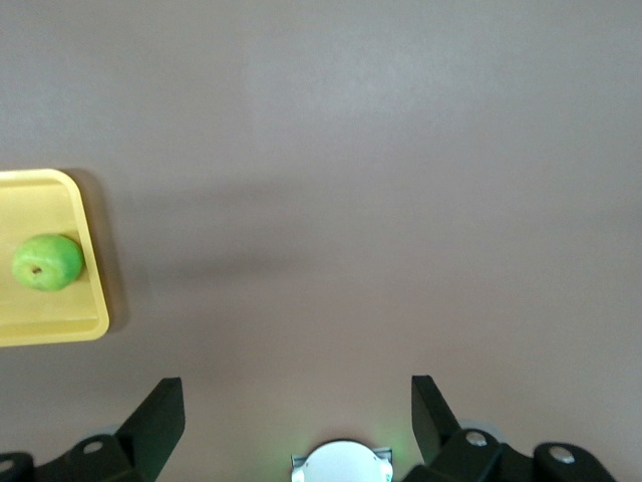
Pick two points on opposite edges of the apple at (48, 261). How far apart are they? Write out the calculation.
True span ≈ 7.8 cm
Edges: (48, 234), (48, 290)
Apparent span = 290 − 234 = 56 px
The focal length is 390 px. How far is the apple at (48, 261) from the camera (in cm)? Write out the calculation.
Distance = focal length × true span / apparent span = 390 × 7.8 / 56 = 54.3 cm
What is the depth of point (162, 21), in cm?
50.8
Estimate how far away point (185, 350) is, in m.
0.646
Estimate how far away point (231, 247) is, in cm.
59.9
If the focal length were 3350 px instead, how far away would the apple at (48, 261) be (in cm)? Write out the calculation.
Distance = focal length × true span / apparent span = 3350 × 7.8 / 56 = 466.6 cm
